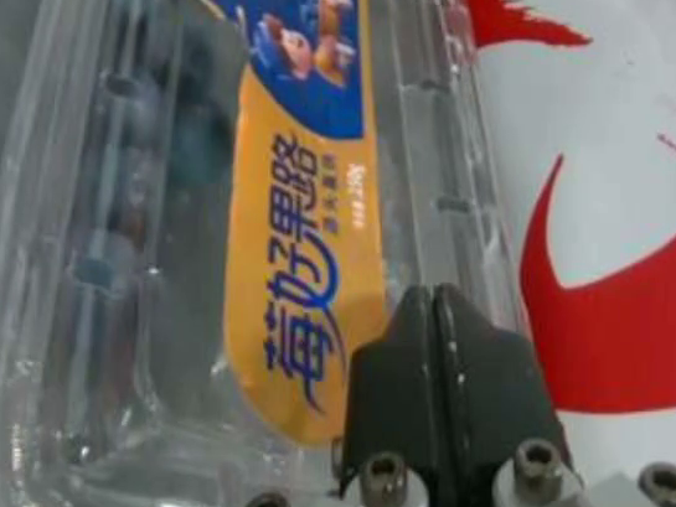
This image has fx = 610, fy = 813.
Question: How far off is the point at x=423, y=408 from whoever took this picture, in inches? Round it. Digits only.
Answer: 4

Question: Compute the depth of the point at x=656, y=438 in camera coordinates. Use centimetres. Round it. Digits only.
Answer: 24

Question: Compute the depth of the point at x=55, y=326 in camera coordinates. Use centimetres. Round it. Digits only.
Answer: 14

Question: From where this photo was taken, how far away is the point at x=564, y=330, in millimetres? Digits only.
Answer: 278

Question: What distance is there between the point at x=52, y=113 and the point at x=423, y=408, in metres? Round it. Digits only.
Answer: 0.11

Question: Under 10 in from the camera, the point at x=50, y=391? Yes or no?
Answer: yes

